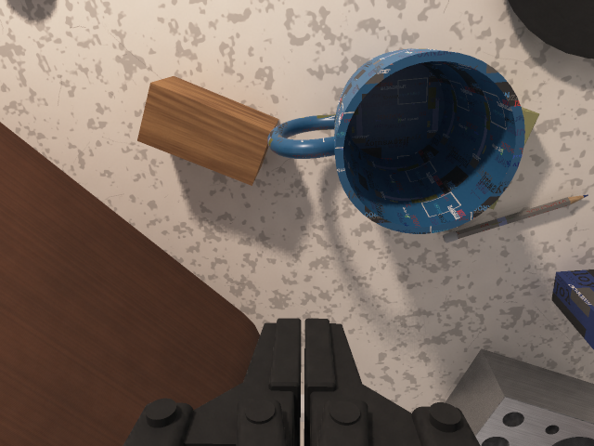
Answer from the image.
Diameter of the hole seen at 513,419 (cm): 1.7
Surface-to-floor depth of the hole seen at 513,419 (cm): 1.2
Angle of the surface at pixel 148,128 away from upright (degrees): 90
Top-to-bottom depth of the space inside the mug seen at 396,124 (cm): 10.9
